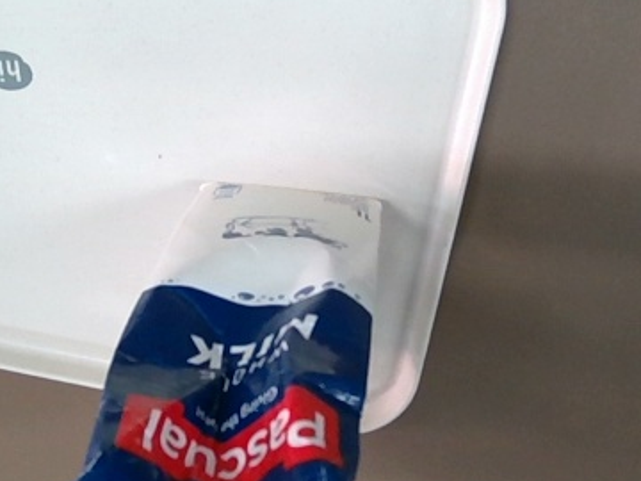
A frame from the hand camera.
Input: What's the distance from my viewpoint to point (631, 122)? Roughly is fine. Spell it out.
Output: Twenty-eight centimetres.
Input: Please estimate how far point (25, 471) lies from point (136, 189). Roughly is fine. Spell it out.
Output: Eighteen centimetres.
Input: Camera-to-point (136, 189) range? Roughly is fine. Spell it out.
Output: Thirty-one centimetres.
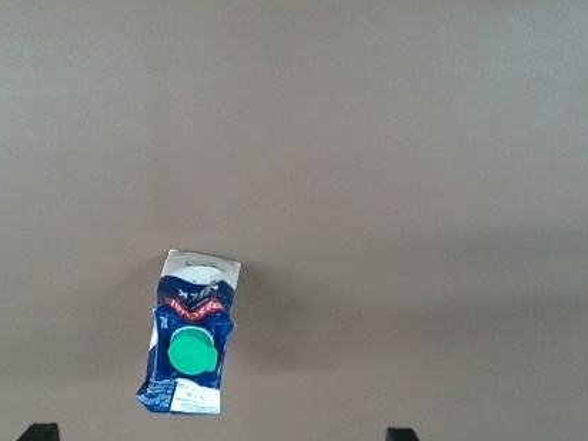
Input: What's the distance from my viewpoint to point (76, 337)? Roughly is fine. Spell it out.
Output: Fifty-seven centimetres.
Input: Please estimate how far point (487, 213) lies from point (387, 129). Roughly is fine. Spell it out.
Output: Fourteen centimetres.
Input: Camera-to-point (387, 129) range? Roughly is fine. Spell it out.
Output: Fifty-six centimetres.
